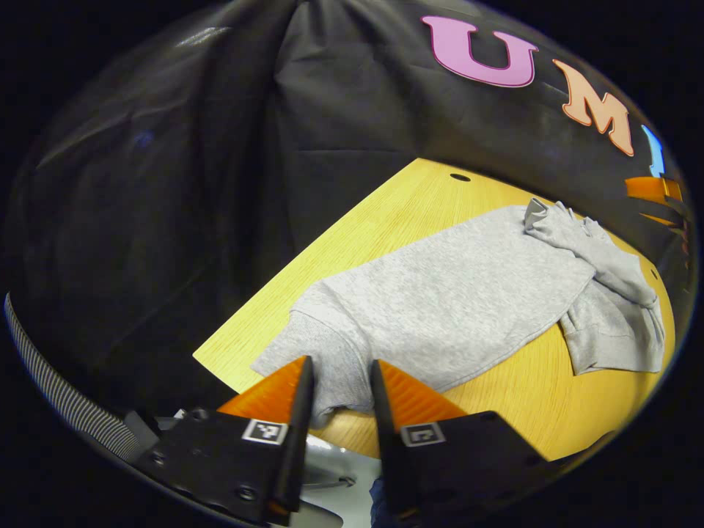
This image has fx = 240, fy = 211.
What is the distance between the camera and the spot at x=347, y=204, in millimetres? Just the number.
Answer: 711
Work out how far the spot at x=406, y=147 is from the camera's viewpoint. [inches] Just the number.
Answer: 23.2
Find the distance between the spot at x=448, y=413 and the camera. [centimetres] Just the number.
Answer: 7.4
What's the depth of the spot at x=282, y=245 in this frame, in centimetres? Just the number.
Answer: 73.2
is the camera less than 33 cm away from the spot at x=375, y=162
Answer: No.
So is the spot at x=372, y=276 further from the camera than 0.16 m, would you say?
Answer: Yes.
